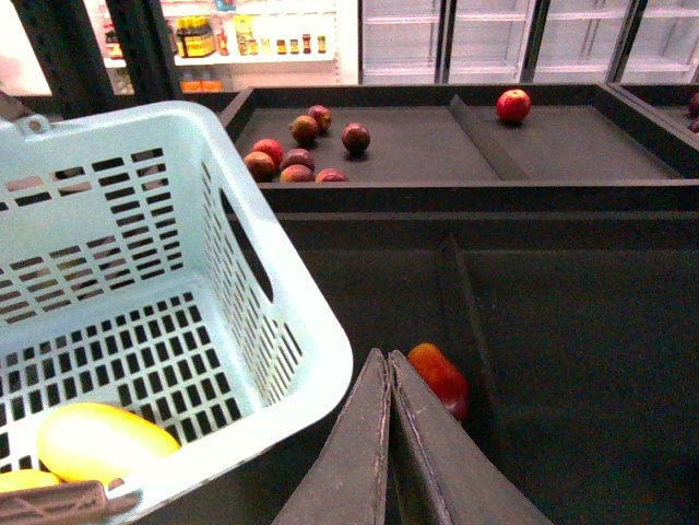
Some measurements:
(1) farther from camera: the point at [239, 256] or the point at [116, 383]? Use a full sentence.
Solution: Of the point at [239, 256] and the point at [116, 383], the one with the larger depth is the point at [116, 383].
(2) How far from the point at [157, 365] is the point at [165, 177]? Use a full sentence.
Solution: The segment joining the point at [165, 177] and the point at [157, 365] has a length of 176 millimetres.
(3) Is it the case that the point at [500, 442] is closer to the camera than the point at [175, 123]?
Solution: Nope.
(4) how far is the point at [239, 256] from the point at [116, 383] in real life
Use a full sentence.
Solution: The actual distance between the point at [116, 383] and the point at [239, 256] is close to 181 millimetres.
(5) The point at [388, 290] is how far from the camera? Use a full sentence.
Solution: Measured from the camera, the point at [388, 290] is 751 millimetres away.
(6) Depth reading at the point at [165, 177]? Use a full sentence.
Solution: From where the picture was taken, the point at [165, 177] is about 391 millimetres away.
